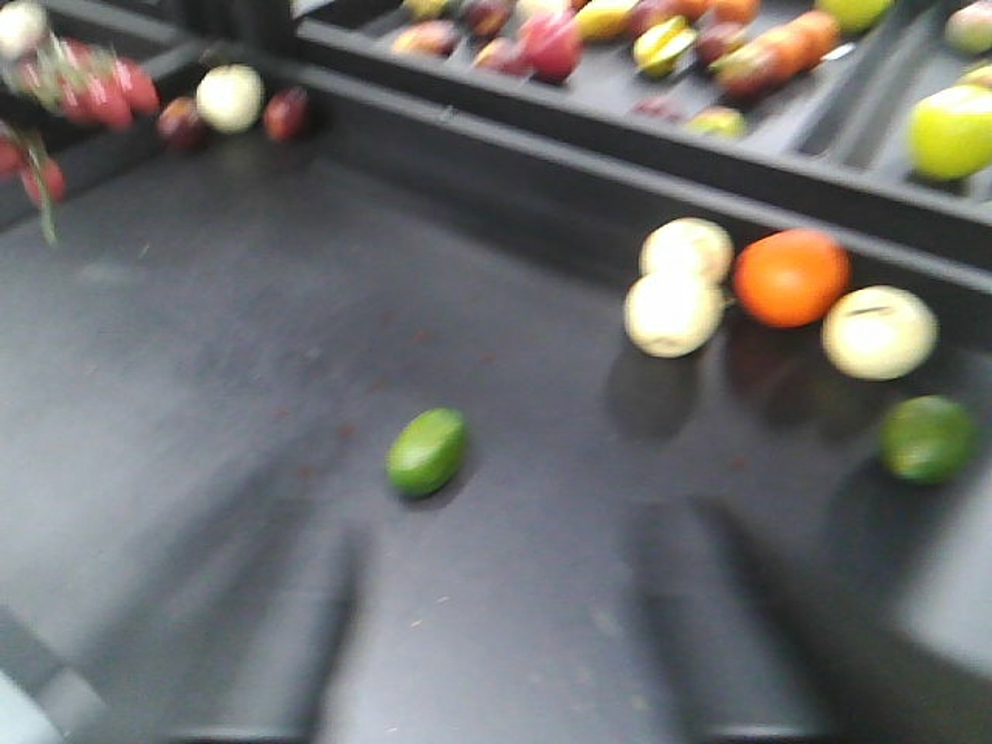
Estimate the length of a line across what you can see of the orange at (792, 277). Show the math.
Physical size: about 9.1 cm
Edge pixels: (778, 233), (807, 322)
Size in pixels = sqrt((807 - 778)^2 + (322 - 233)^2) = 94 px
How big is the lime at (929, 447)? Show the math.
Physical size: about 7.2 cm
Edge pixels: (929, 396), (929, 484)
Size in pixels = 484 - 396 = 88 px
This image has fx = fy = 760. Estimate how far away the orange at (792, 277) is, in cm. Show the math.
Distance from the camera = focal length * physical size / size in pixels = 760 * 9.1 / 94 = 73.6 cm
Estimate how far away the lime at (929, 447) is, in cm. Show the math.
Distance from the camera = focal length * physical size / size in pixels = 760 * 7.2 / 88 = 62.2 cm
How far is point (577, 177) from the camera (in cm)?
88.9
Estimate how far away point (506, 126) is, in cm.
103.7
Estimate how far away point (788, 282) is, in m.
0.715
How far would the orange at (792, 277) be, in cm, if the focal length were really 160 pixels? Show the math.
Distance from the camera = focal length * physical size / size in pixels = 160 * 9.1 / 94 = 15.5 cm
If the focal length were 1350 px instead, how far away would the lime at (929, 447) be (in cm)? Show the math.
Distance from the camera = focal length * physical size / size in pixels = 1350 * 7.2 / 88 = 110.5 cm
